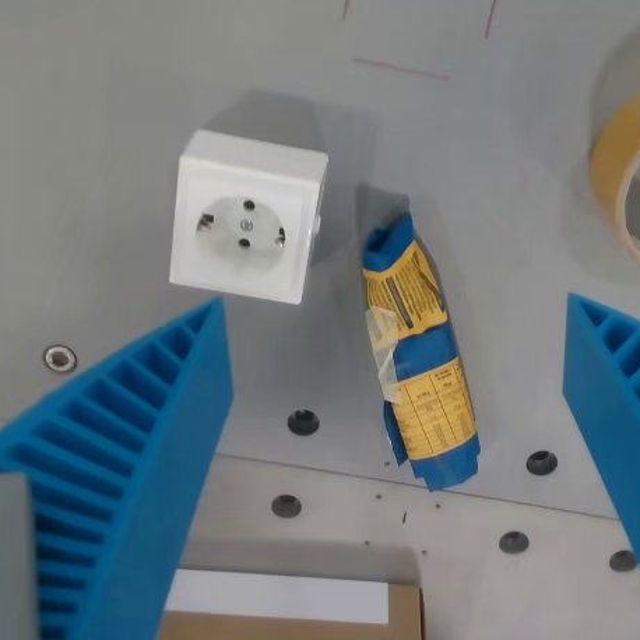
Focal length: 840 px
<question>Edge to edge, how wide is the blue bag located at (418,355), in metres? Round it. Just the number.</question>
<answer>0.04</answer>
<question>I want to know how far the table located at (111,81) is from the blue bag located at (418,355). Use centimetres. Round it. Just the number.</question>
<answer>20</answer>
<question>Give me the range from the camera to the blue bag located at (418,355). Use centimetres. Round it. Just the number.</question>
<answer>43</answer>
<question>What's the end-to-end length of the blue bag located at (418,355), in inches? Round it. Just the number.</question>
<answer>6</answer>
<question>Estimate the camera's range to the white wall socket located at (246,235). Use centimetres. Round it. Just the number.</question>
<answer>39</answer>
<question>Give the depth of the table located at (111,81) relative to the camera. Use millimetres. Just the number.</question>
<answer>391</answer>
